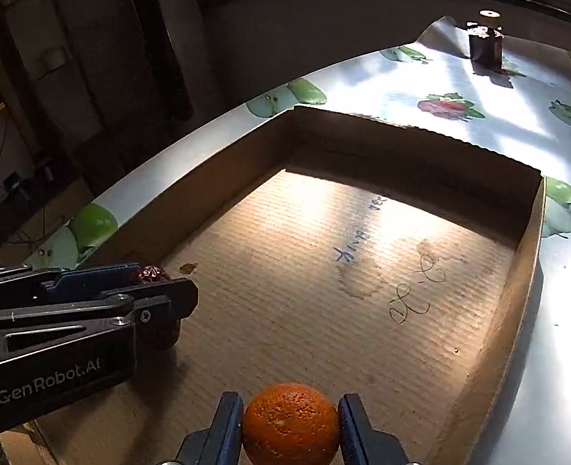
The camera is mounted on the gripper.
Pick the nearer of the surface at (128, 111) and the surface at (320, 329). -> The surface at (320, 329).
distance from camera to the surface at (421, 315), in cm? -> 16.4 cm.
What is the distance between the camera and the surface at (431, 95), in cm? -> 38.0 cm.
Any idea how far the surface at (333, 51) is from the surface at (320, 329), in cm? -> 153.8 cm.
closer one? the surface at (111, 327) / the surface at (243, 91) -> The surface at (111, 327).
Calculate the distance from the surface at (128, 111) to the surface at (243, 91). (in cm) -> 63.2 cm.
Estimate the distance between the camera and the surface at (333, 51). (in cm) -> 143.5 cm.
